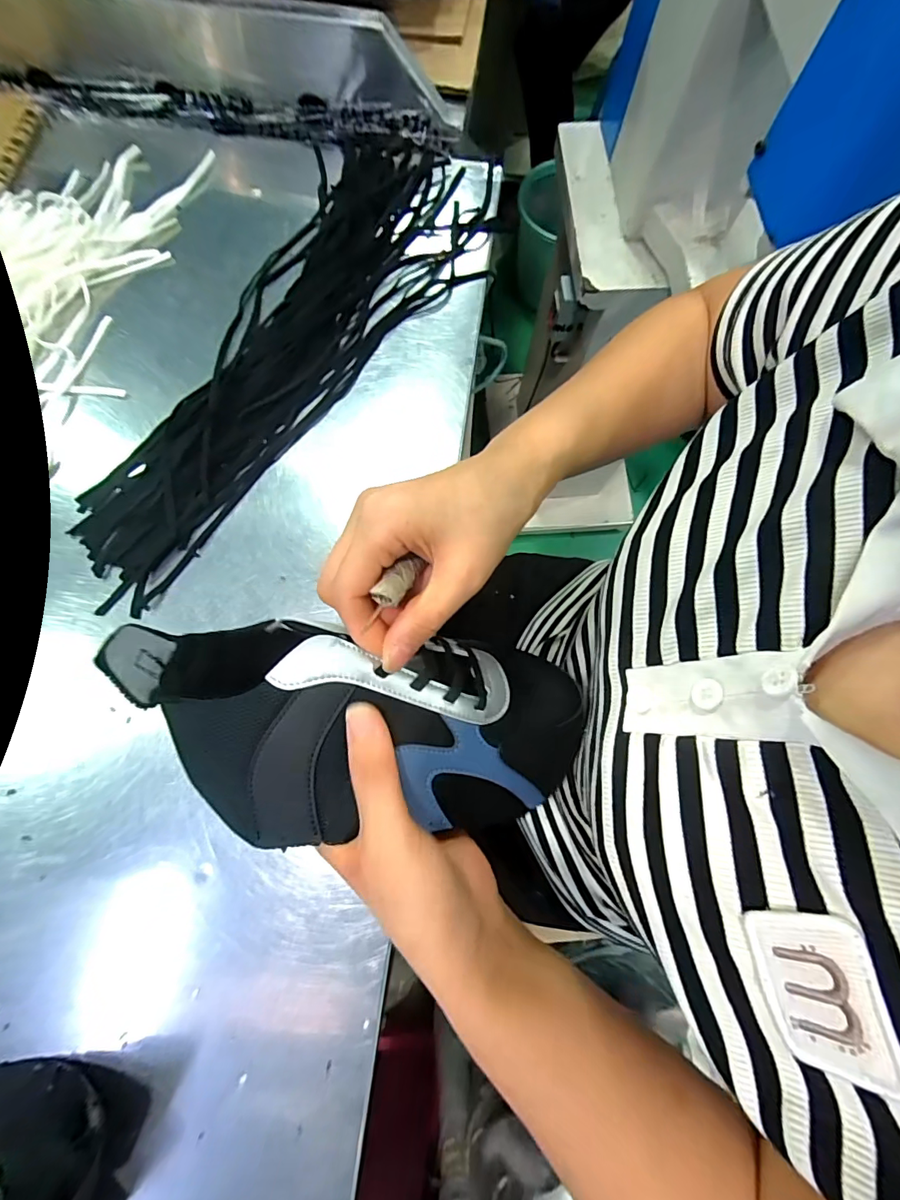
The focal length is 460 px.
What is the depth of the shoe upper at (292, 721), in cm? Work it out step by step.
Endpoints: (136, 706), (582, 696)
Physical size ~ 24.3 cm
Apparent size = sqrt((582 - 136)**2 + (706 - 696)**2) = 446 px
Distance from the camera = focal length * physical size / apparent size = 460 * 24.3 / 446 = 25.1 cm
